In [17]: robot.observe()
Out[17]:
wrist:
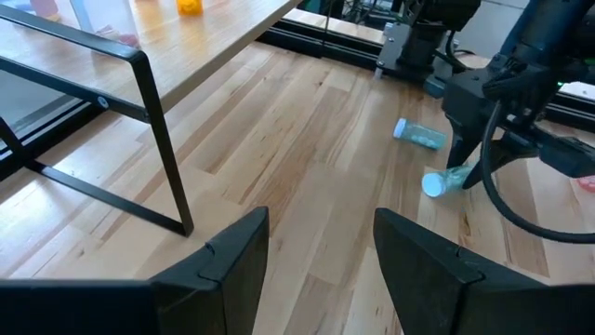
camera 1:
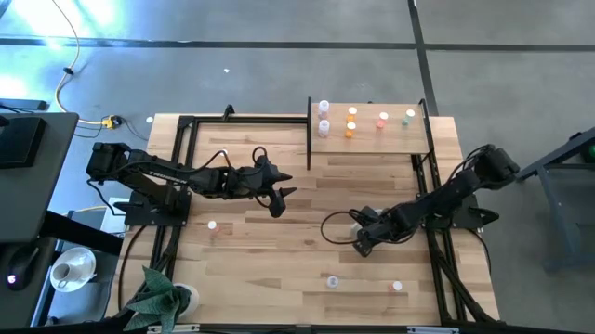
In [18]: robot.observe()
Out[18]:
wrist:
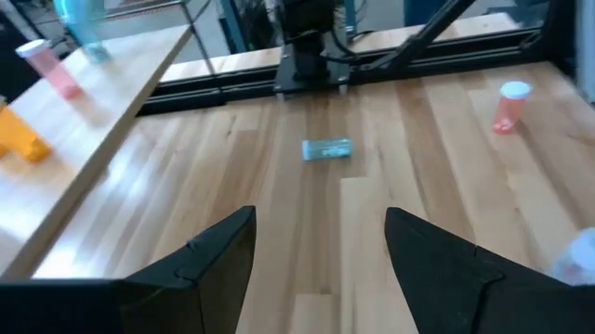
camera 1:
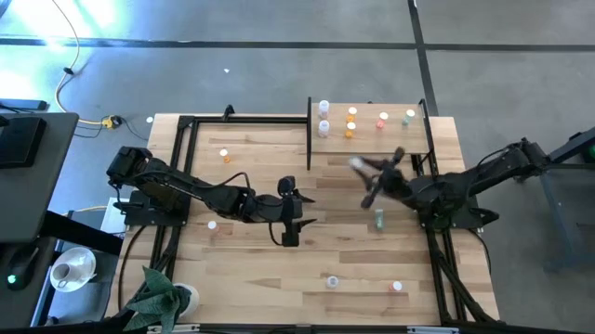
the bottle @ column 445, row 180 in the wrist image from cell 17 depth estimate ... 34.1 cm
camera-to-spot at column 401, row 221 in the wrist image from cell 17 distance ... 9.2 cm
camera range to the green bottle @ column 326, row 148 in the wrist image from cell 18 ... 39.9 cm
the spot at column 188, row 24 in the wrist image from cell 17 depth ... 26.0 cm
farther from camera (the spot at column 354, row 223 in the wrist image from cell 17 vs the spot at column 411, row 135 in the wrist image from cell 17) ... The spot at column 411, row 135 in the wrist image from cell 17
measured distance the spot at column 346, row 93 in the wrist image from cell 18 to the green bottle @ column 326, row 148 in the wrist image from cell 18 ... 14.7 cm
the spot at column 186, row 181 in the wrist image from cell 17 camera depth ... 32.9 cm
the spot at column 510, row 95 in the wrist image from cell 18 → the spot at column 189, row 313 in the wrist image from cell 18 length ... 39.9 cm
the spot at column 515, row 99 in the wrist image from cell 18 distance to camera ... 33.7 cm
